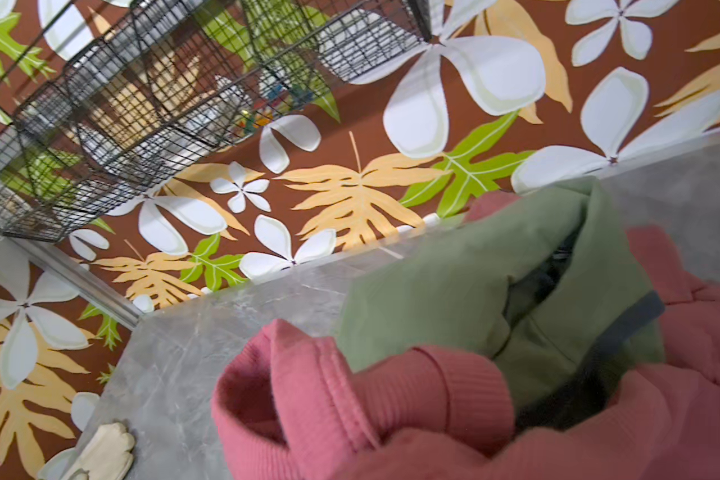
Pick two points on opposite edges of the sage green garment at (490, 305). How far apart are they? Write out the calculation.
True span ≈ 12.2 cm
Endpoints: (454, 229), (535, 400)
Span in pixels = √((535 - 454)² + (400 - 229)²) = 189 px
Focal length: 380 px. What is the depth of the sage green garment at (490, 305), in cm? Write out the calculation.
Depth = focal length × true span / span in pixels = 380 × 12.2 / 189 = 24.5 cm
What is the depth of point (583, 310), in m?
0.25
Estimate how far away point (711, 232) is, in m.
0.36
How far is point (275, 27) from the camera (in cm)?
42.4
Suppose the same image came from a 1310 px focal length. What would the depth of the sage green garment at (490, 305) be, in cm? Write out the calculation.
Depth = focal length × true span / span in pixels = 1310 × 12.2 / 189 = 84.6 cm
